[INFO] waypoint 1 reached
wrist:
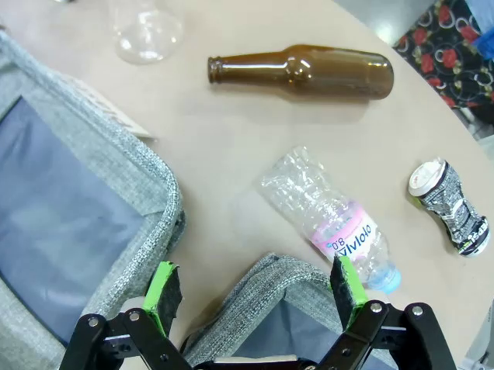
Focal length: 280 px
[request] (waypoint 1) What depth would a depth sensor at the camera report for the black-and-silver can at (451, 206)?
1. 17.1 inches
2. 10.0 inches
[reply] 2
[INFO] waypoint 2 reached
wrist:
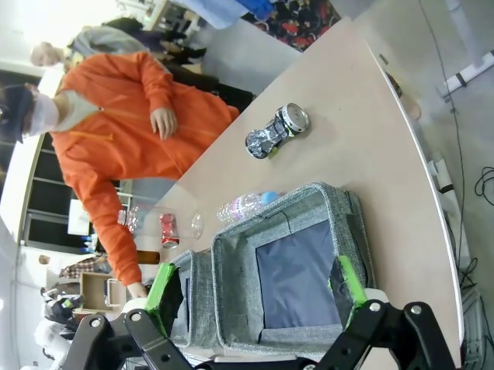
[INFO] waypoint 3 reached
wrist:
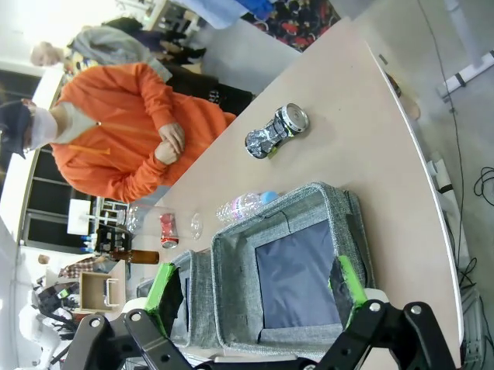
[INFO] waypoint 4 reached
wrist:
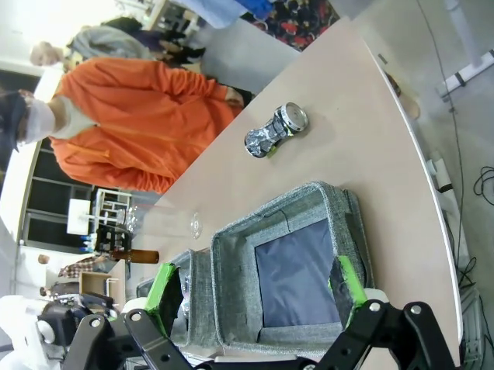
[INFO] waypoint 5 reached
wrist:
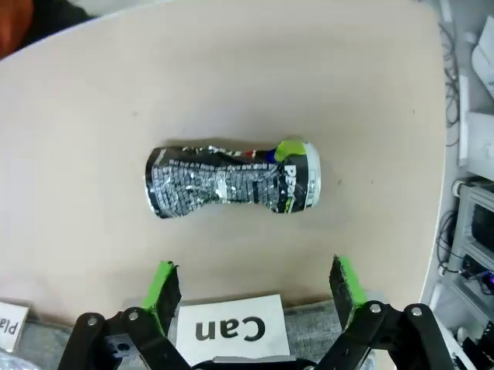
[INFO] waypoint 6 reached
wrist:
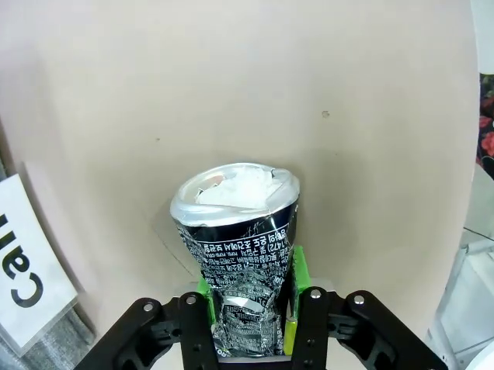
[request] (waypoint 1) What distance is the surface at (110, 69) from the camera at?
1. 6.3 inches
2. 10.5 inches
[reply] 2
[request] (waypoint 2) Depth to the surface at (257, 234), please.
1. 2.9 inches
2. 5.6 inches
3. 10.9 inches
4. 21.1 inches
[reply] 4
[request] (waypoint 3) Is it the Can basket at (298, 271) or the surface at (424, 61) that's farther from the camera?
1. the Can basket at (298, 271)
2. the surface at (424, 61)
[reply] 2
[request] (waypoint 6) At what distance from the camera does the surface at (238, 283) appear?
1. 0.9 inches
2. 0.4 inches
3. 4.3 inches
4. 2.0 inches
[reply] 3
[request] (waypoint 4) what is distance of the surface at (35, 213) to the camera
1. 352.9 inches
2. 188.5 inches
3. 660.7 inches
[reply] 2
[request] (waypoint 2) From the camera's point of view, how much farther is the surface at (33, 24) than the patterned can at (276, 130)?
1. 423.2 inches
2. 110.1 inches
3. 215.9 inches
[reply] 2
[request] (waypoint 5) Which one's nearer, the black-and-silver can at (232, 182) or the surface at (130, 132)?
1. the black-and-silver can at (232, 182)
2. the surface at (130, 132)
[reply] 1
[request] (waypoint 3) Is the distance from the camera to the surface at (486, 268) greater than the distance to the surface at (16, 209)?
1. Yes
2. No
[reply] 2
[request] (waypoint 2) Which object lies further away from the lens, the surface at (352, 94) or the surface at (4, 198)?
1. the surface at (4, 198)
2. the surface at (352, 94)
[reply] 1
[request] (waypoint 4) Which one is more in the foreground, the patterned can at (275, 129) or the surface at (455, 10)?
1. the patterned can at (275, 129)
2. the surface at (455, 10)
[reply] 1
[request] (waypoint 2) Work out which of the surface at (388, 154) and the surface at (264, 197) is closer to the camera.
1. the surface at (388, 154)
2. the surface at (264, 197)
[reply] 1
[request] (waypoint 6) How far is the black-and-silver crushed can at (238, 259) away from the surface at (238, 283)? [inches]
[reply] 0.5 inches
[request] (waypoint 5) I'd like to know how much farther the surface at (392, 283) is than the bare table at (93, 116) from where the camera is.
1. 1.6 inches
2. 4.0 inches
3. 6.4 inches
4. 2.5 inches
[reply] 4
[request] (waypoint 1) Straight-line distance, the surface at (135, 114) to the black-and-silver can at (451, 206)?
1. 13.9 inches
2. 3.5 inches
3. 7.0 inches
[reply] 1
